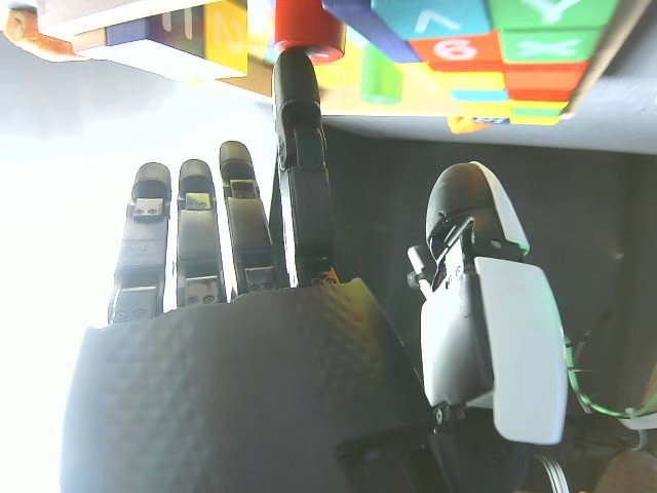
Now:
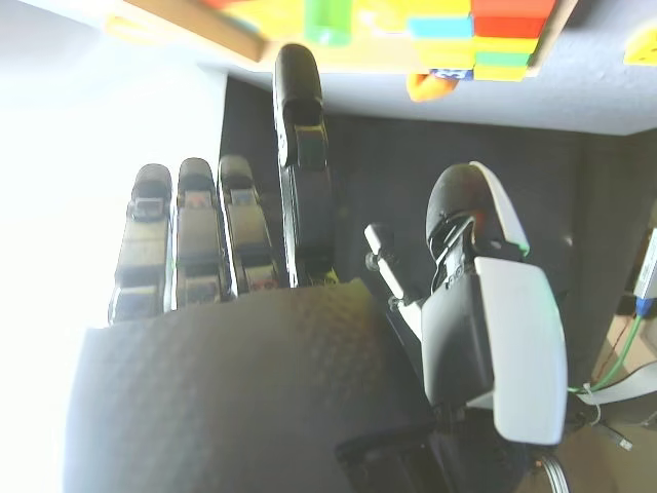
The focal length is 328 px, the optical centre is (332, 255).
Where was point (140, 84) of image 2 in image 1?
[207, 123]
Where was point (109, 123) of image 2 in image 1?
[181, 158]
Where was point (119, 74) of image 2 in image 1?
[190, 115]
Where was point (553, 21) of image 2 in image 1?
[582, 87]
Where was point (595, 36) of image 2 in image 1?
[630, 80]
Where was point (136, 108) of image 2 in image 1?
[203, 144]
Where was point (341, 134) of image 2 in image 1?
[382, 157]
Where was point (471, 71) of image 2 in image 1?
[508, 119]
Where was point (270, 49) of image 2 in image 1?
[327, 96]
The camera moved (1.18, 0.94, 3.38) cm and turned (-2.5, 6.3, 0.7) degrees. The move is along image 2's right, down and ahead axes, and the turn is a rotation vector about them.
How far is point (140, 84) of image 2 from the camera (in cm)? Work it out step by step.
In image 1: (207, 123)
Lens distortion: too large to triangulate
Depth ≈ 41.2 cm
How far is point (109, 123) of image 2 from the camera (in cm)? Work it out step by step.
In image 1: (181, 158)
Lens distortion: too large to triangulate
Depth ≈ 39.4 cm
